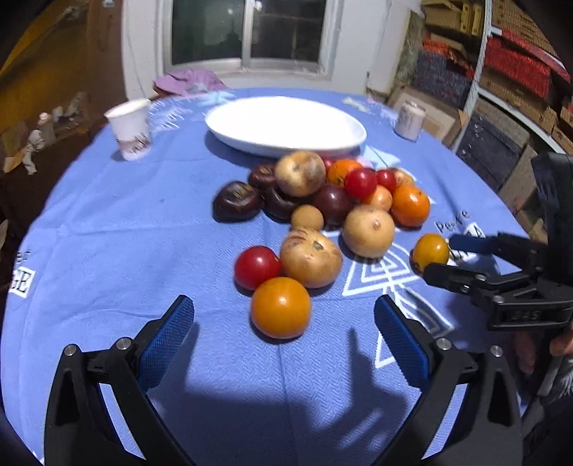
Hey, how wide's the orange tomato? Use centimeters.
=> 3.5
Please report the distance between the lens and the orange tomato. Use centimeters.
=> 11.4
